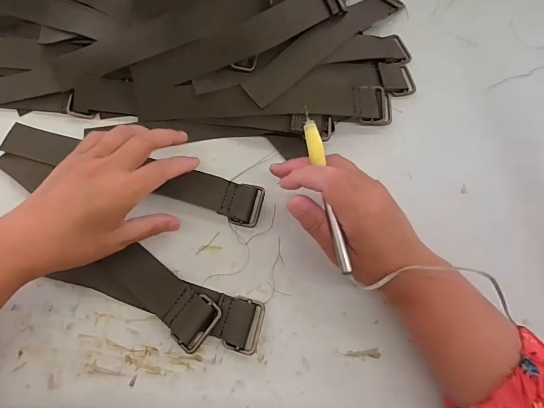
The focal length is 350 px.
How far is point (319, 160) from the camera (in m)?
0.28
